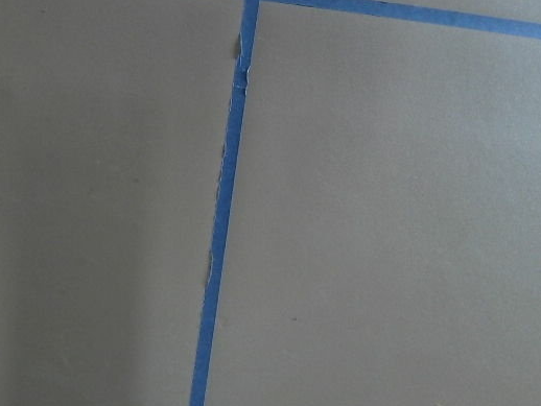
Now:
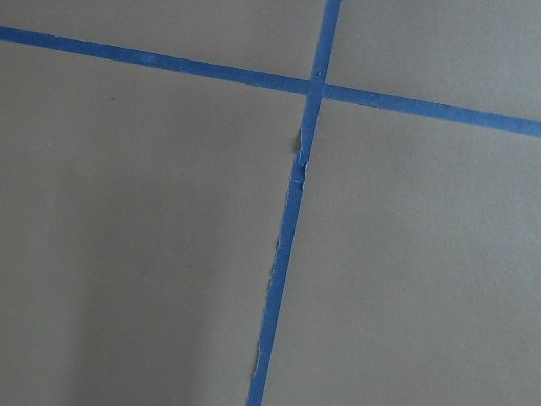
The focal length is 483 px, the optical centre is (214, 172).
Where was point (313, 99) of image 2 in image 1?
[251, 2]
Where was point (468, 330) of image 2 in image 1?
[410, 221]
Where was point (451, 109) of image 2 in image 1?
[387, 5]
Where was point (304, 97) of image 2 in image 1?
[242, 0]
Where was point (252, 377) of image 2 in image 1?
[206, 284]
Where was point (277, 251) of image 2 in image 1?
[223, 158]
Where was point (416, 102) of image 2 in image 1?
[352, 0]
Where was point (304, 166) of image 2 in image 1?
[246, 71]
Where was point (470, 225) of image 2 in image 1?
[409, 120]
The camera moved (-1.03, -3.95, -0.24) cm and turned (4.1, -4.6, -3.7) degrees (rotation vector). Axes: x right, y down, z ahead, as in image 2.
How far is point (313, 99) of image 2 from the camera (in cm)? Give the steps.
In image 1: (251, 2)
Lens distortion: small
Corrected for the turn = (251, 2) rotated by (-4.1, 4.6, 3.7) degrees = (299, 42)
Shift in y = 42 - 99 = -57 px
Pixels from centre = 42 - 172 = -130 px
Depth = (focal length · move down - pixels from centre · move ahead) / shift = (483 · (-3.95) - (-130) · (-0.24)) / (-57) = (-1907.85 - 31.2) / (-57) = -1939.05 / (-57) = 34.0 cm
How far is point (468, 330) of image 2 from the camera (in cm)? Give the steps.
In image 1: (410, 221)
Lens distortion: small
Corrected for the turn = (410, 221) rotated by (-4.1, 4.6, 3.7) degrees = (454, 273)
Shift in y = 273 - 330 = -57 px
Pixels from centre = 273 - 172 = 101 px
Depth = (focal length · move down - pixels from centre · move ahead) / shift = (483 · (-3.95) - 101 · (-0.24)) / (-57) = (-1907.85 - (-24.24)) / (-57) = -1883.61 / (-57) = 33.0 cm
